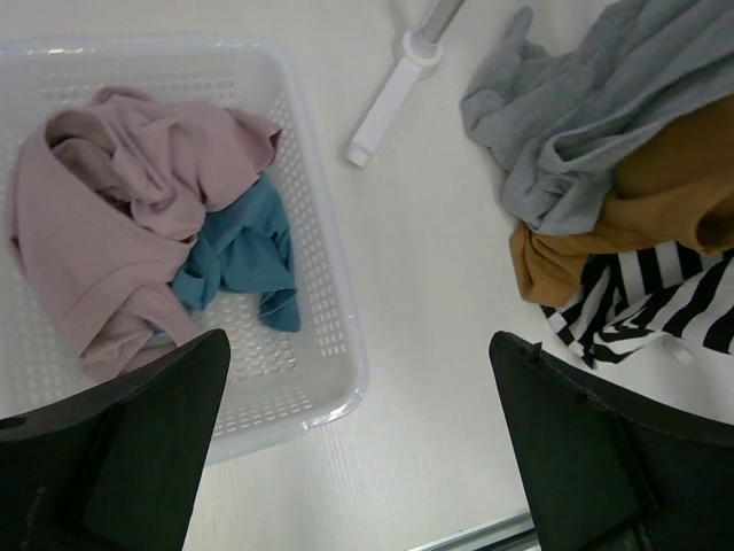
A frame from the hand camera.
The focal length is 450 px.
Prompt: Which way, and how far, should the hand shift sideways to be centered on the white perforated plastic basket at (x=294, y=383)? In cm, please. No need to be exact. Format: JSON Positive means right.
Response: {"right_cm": -7}

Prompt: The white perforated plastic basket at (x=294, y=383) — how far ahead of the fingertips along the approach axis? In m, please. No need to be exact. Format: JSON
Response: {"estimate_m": 0.12}

